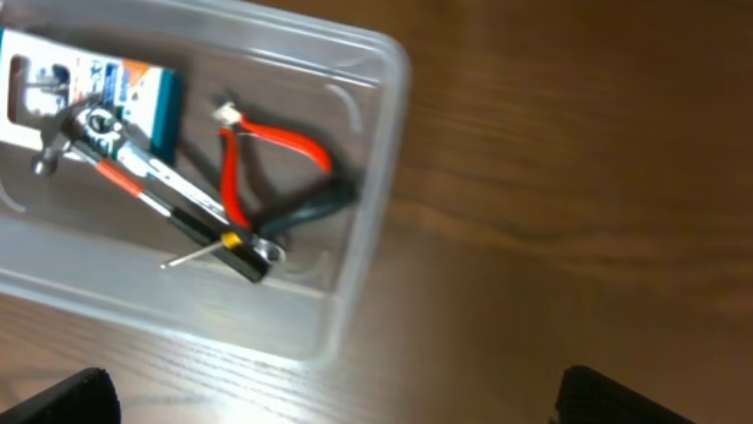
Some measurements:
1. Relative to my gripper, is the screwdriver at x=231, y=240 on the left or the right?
Left.
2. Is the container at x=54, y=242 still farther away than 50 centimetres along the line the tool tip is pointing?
No.
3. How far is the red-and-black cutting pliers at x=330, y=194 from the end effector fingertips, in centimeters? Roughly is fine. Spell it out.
Twenty-five centimetres.
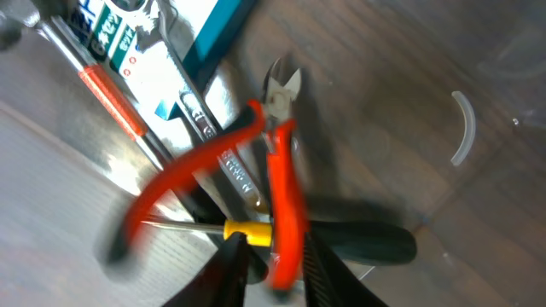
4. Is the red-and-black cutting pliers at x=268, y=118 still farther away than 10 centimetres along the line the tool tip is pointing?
No.
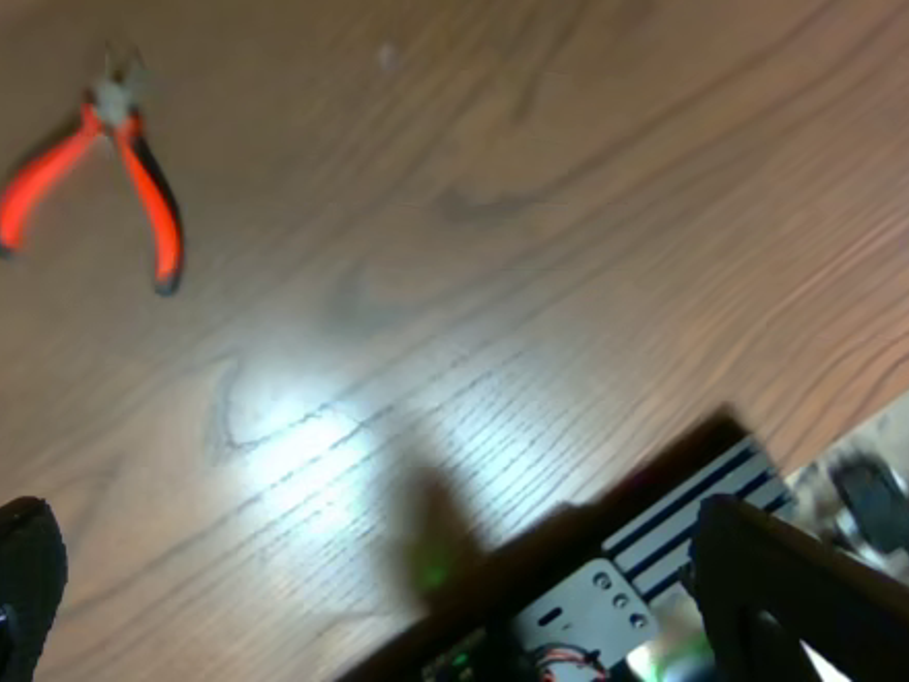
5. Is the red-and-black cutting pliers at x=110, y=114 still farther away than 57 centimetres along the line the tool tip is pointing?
No.
